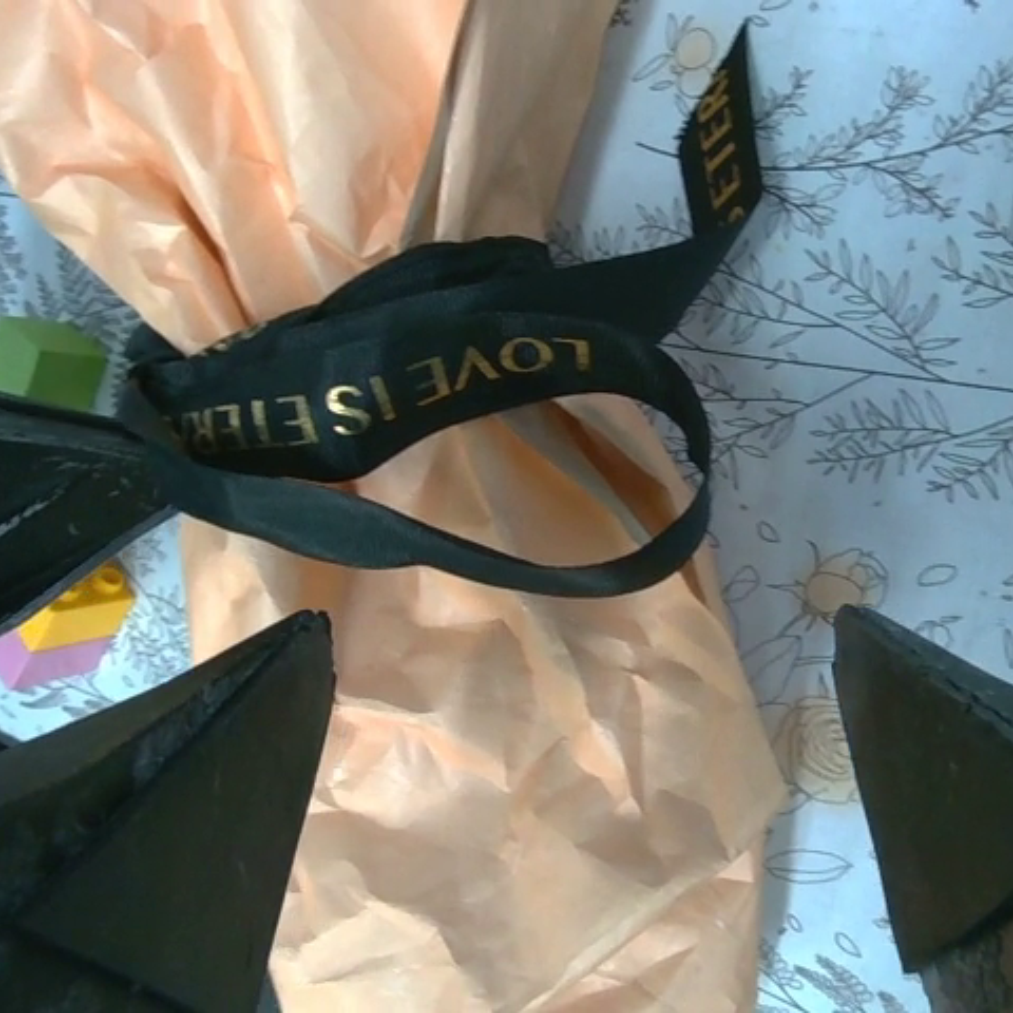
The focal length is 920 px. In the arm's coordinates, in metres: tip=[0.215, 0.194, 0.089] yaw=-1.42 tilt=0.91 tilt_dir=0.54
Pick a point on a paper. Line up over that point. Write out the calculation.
Paper: at (549, 790)
Going straight down, the gripper lands at: (652, 603)
Gap right in the picture ≈ -0.024 m
Gap up in the picture ≈ -0.042 m
Picture right, in the arm's axes = (cos(yaw), sin(yaw)) = (cos(-1.42), sin(-1.42)) = (0.150, -0.989)
Picture up, in the arm's axes = (-sin(yaw), cos(yaw)) = (0.989, 0.150)
Move = gap right · picture right + gap up · picture up = -0.024 · (0.150, -0.989) + (-0.042) · (0.989, 0.150) = (-0.045, 0.017) m
Goal = tip + move = (0.215, 0.194) + (-0.045, 0.017) = (0.170, 0.211) m
Length of the move = √((-0.045)² + 0.017²) = 0.048 m
Already lined up (within 0.02 m)? 0.048 ≥ 0.02, so no
